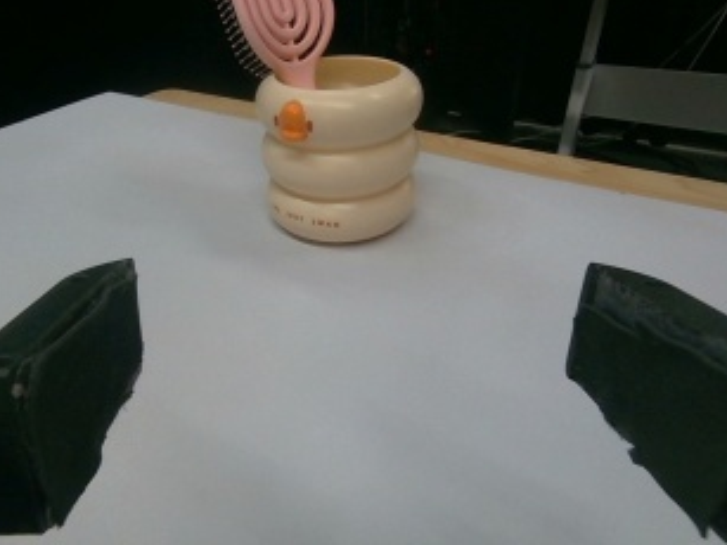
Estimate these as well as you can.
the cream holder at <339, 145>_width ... 9.5 centimeters.
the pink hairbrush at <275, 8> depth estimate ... 29.8 centimeters.
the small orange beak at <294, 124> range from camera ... 28.6 centimeters.
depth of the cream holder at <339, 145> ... 29.2 centimeters.
